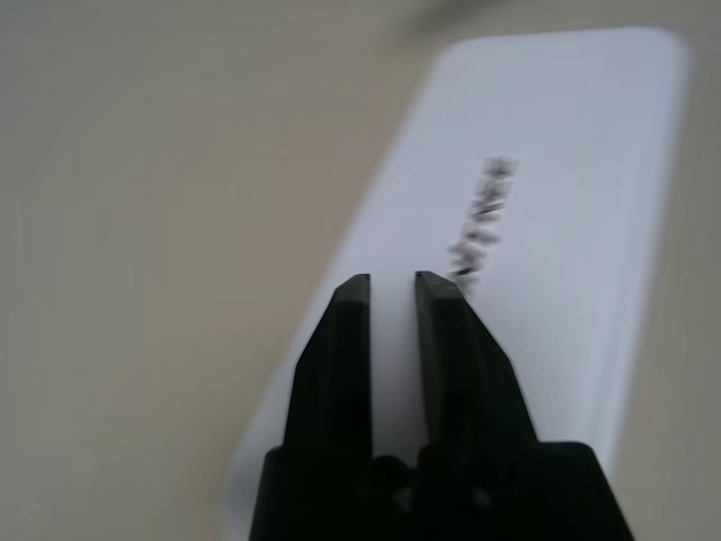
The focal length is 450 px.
The distance from the camera to the surface at (641, 319) exceeds that to the surface at (492, 395) by 2.5in.
The range from the camera to the surface at (124, 127) is 9.3in.
Of the surface at (539, 200) and the surface at (258, 123), the camera is closer to the surface at (539, 200).
